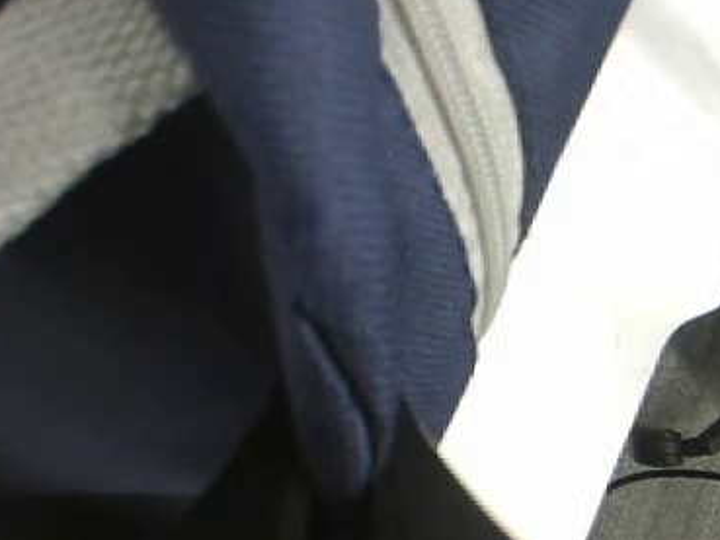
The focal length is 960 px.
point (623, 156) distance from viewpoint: 41.0 cm
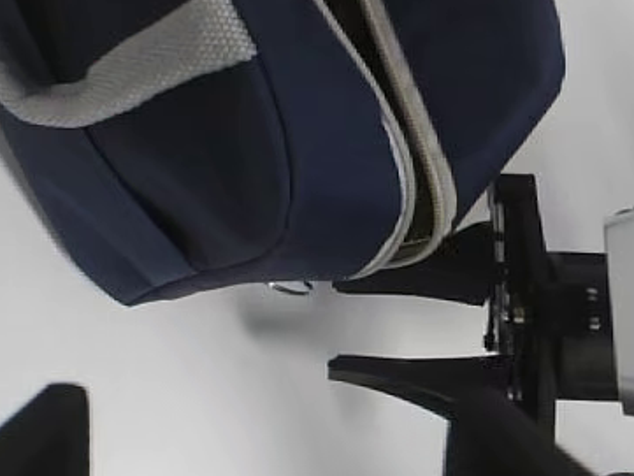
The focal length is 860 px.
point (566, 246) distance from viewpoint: 50.5 cm
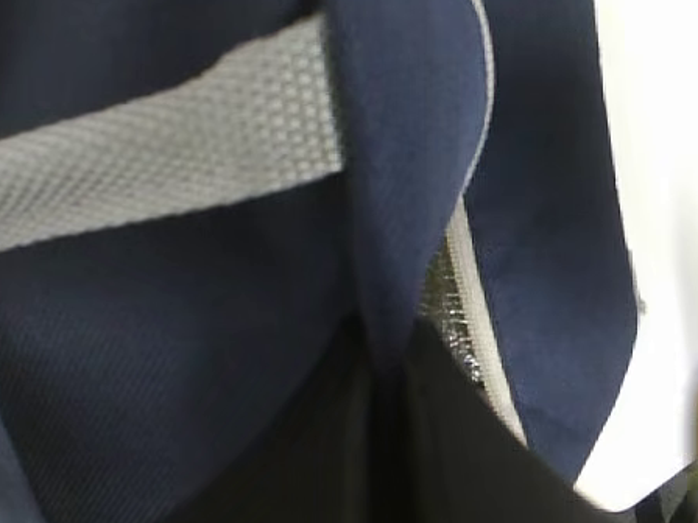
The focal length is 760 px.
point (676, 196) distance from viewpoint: 49.4 cm
